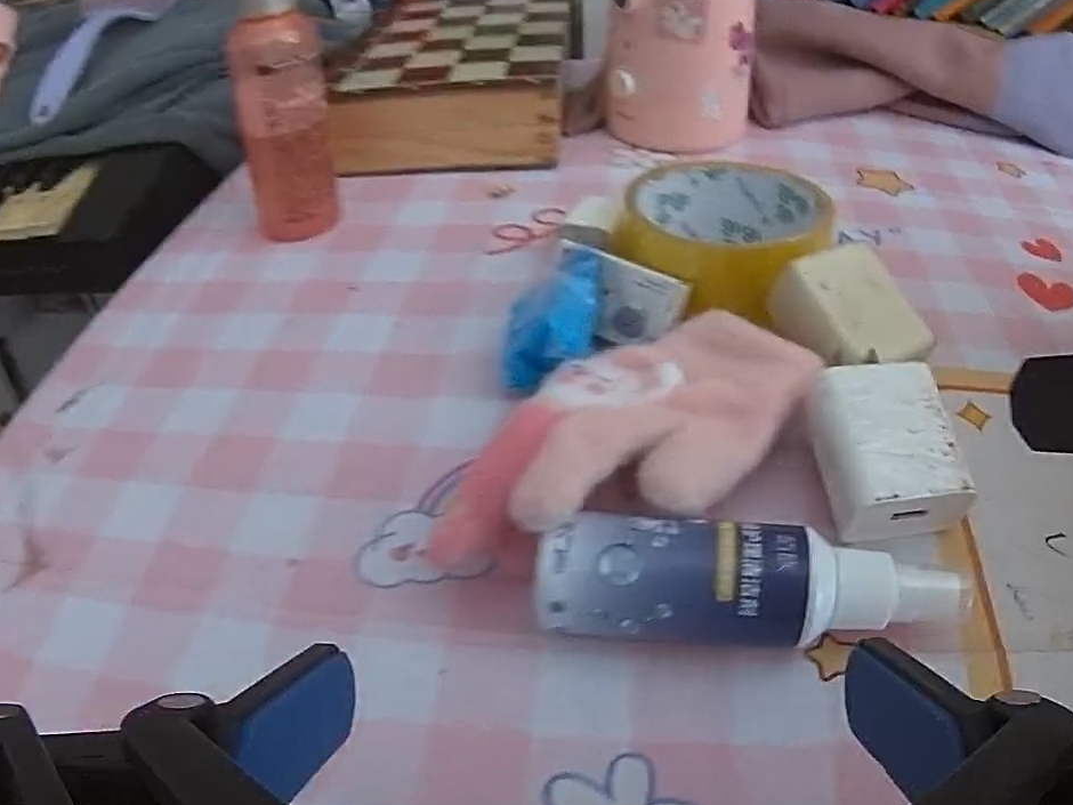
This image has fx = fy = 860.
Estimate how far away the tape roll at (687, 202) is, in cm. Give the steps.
Actual size: about 7.6 cm
Edges: (621, 220), (810, 253)
Apparent size = sqrt((810 - 621)^2 + (253 - 220)^2) = 192 px
Distance from the camera = focal length * actual size / apparent size = 860 * 7.6 / 192 = 34.0 cm
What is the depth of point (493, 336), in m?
0.339
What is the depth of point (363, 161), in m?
0.445
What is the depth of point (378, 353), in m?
0.330
